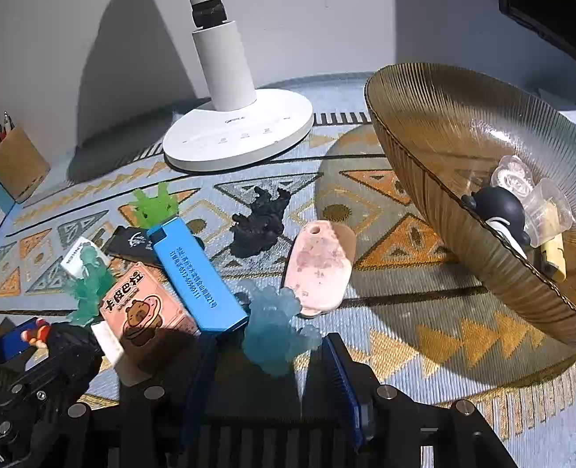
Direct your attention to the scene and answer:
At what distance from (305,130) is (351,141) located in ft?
0.136

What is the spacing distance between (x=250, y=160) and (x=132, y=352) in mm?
164

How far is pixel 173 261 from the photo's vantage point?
138mm

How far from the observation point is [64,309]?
0.500 feet

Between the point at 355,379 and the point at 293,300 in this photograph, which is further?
the point at 293,300

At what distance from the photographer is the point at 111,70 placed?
0.890 feet

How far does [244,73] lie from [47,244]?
27.9 cm

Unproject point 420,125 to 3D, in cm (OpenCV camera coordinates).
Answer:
(11.1, -9.4, 19.7)

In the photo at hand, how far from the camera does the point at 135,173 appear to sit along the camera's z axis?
25.3 centimetres

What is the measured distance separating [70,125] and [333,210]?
1.452 ft

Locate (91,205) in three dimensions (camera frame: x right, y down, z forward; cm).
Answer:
(-20.5, -3.7, 23.4)

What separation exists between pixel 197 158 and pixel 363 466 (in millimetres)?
238

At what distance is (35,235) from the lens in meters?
0.228

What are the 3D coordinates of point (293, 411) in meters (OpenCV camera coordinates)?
(0.004, 0.078, 0.103)

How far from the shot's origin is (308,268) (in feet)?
0.455

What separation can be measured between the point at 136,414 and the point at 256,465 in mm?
68

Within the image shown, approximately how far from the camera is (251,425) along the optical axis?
0.100 m

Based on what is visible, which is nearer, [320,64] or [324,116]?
[324,116]

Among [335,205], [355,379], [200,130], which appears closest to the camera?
[355,379]

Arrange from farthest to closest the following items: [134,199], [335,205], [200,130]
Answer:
[200,130]
[134,199]
[335,205]

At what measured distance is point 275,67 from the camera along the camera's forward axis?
11.92 inches

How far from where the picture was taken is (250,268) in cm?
15.7

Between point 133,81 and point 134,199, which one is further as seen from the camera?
point 133,81
